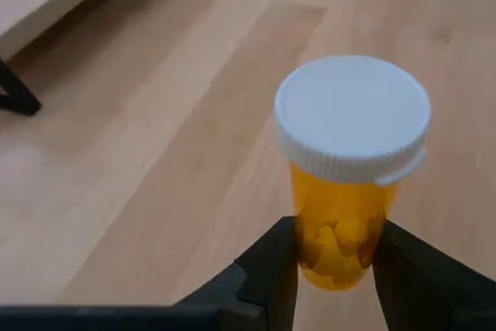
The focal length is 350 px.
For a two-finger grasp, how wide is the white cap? Something like 2.4 cm.
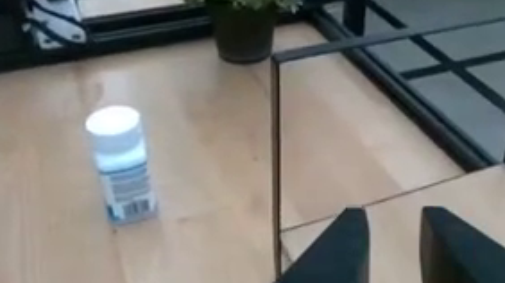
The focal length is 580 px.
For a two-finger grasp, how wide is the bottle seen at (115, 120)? Something like 3.7 cm.
